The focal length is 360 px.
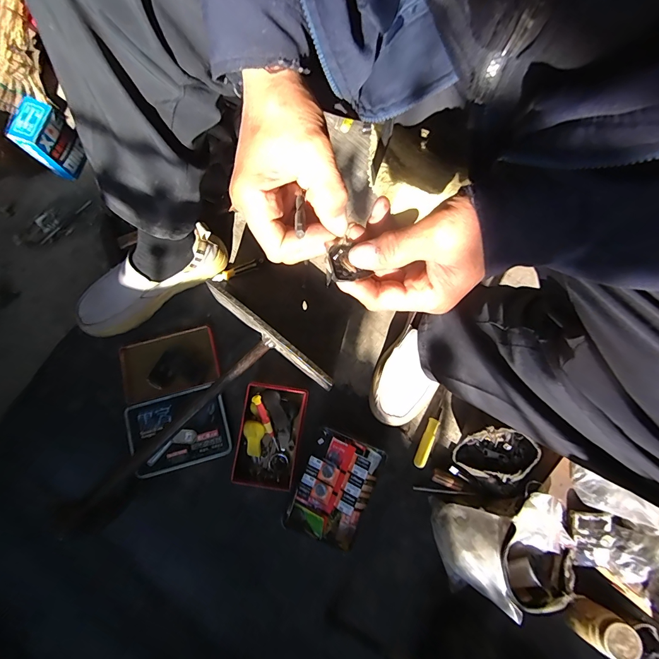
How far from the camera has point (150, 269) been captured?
0.546m

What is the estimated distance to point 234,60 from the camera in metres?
0.231

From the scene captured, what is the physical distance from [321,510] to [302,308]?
0.325m

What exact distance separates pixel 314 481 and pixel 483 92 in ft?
1.662

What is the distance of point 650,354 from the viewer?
9.02 inches

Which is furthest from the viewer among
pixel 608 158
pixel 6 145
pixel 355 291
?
pixel 6 145

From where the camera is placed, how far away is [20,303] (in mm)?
634

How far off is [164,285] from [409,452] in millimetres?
482

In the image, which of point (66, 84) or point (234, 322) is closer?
point (66, 84)

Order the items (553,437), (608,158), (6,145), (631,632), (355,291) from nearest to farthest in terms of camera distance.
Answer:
(608,158) < (355,291) < (553,437) < (631,632) < (6,145)

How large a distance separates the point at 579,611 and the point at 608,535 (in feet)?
0.410

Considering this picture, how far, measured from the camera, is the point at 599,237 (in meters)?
0.214

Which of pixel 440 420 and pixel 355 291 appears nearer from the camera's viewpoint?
pixel 355 291

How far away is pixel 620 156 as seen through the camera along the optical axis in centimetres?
16.7

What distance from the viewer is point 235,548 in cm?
57.5

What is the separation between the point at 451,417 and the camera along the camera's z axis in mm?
594

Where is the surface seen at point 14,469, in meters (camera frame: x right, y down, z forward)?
(-0.484, 0.216, 0.547)

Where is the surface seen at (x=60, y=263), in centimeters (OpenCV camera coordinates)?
(-48.9, -12.0, 64.7)

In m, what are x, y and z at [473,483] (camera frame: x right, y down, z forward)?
(0.223, 0.240, 0.554)

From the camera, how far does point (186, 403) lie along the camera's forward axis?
0.588 meters

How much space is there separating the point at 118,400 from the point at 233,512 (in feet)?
0.863

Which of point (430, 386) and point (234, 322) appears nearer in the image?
point (430, 386)

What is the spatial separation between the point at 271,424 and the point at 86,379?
326 mm
